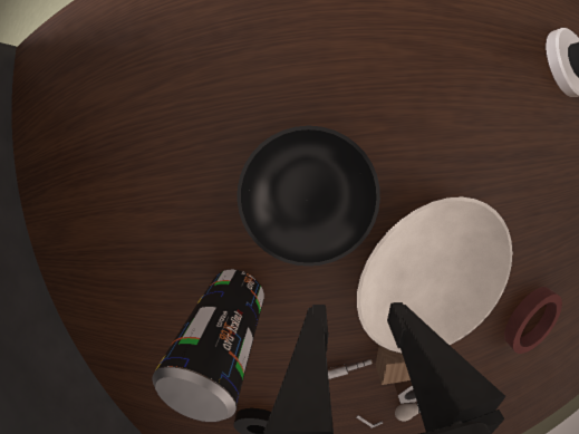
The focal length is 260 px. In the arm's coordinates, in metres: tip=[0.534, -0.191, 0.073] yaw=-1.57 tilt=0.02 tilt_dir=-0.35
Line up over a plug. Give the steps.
Plug: at (345, 368)
Spot straight below the gripper: (339, 252)
Gap right in the image ≈ 0.015 m
Gap up in the image ≈ -0.142 m
Image right, in the arm's axes = (cos(yaw), sin(yaw)) = (cos(-1.57), sin(-1.57)) = (0.001, -1.000)
Image up, in the arm's axes = (-sin(yaw), cos(yaw)) = (1.000, 0.001)
Move = gap right × image right + gap up × image up = 0.015 × (0.001, -1.000) + (-0.142) × (1.000, 0.001) = (-0.142, -0.015) m
Goal = tip + move = (0.534, -0.191) + (-0.142, -0.015) = (0.392, -0.206) m
Length of the move = √((-0.142)² + (-0.015)²) = 0.143 m
Lined up to begin with (within 0.02 m)? 0.143 ≥ 0.02, so no
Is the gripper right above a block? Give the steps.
Block: at (391, 366)
Spot straight below the gripper: (339, 252)
Gap right in the image ≈ 0.058 m
Gap up in the image ≈ -0.117 m
Image right, in the arm's axes = (cos(yaw), sin(yaw)) = (cos(-1.57), sin(-1.57)) = (0.001, -1.000)
Image up, in the arm's axes = (-sin(yaw), cos(yaw)) = (1.000, 0.001)
Move = gap right × image right + gap up × image up = 0.058 × (0.001, -1.000) + (-0.117) × (1.000, 0.001) = (-0.117, -0.058) m
Goal = tip + move = (0.534, -0.191) + (-0.117, -0.058) = (0.417, -0.249) m
Length of the move = √((-0.117)² + (-0.058)²) = 0.131 m
Lined up (within 0.02 m)? 0.131 ≥ 0.02, so no
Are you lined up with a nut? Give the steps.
Nut: at (404, 388)
Spot straight below the gripper: (339, 252)
Gap right in the image ≈ 0.094 m
Gap up in the image ≈ -0.187 m
Image right, in the arm's axes = (cos(yaw), sin(yaw)) = (cos(-1.57), sin(-1.57)) = (0.001, -1.000)
Image up, in the arm's axes = (-sin(yaw), cos(yaw)) = (1.000, 0.001)
Move = gap right × image right + gap up × image up = 0.094 × (0.001, -1.000) + (-0.187) × (1.000, 0.001) = (-0.187, -0.094) m
Goal = tip + move = (0.534, -0.191) + (-0.187, -0.094) = (0.347, -0.285) m
Length of the move = √((-0.187)² + (-0.094)²) = 0.209 m
Lined up (within 0.02 m)? 0.209 ≥ 0.02, so no
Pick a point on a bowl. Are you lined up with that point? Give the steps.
Bowl: at (308, 195)
Spot straight below the gripper: (339, 252)
Gap right in the image ≈ -0.029 m
Gap up in the image ≈ 0.052 m
Image right, in the arm's axes = (cos(yaw), sin(yaw)) = (cos(-1.57), sin(-1.57)) = (0.001, -1.000)
Image up, in the arm's axes = (-sin(yaw), cos(yaw)) = (1.000, 0.001)
Move = gap right × image right + gap up × image up = -0.029 × (0.001, -1.000) + 0.052 × (1.000, 0.001) = (0.052, 0.029) m
Goal = tip + move = (0.534, -0.191) + (0.052, 0.029) = (0.586, -0.162) m
Length of the move = √(0.052² + 0.029²) = 0.060 m
Lined up (within 0.02 m)? 0.060 ≥ 0.02, so no
